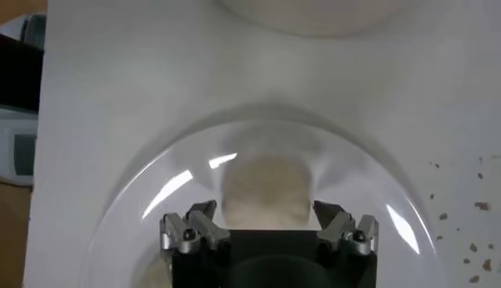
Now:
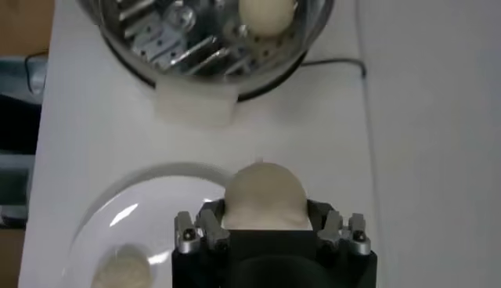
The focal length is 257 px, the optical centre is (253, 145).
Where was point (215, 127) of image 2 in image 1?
[328, 28]
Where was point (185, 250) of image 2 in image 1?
on the gripper
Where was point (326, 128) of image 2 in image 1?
out of view
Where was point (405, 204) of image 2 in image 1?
out of view
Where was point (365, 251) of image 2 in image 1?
on the gripper
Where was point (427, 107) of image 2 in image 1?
out of view
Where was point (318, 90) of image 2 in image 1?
out of view
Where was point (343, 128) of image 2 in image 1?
out of view
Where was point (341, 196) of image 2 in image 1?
out of view
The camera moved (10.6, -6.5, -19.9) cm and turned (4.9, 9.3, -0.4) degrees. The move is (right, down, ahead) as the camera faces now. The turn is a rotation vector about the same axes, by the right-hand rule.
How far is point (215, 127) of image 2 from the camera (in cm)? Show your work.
Match in image 1: (328, 28)
Lens distortion: small
Without the rotation = (328, 28) rotated by (-4.9, -9.3, 0.4) degrees = (283, 57)
Parallax in y = 57 - 127 = -70 px
Pixels from centre = 57 - 145 = -88 px
Depth = (focal length * move down - pixels from centre * move ahead) / parallax = (257 * (-6.5) - (-88) * (-19.9)) / (-70) = (-1670.5 - 1751.2) / (-70) = -3421.7 / (-70) = 48.9 cm
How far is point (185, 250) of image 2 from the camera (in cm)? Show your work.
Match in image 1: it moves with the camera, so can't triangulate
Depth: about 14.4 cm
